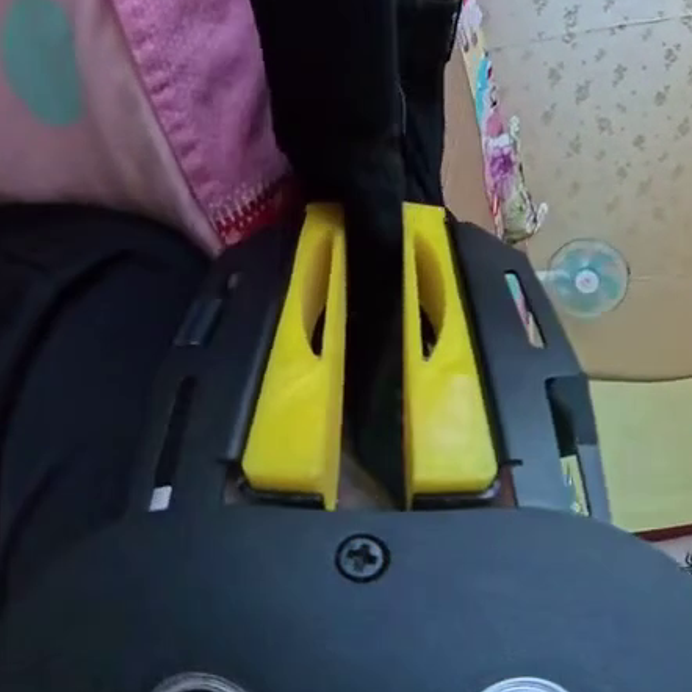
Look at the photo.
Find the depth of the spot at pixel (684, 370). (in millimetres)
2190 mm.
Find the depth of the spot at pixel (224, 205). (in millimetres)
194 mm.
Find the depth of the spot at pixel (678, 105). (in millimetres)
1228 mm.
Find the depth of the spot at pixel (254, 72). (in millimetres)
180 mm.
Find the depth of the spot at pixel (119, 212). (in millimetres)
198 mm.
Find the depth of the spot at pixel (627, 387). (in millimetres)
2275 mm.
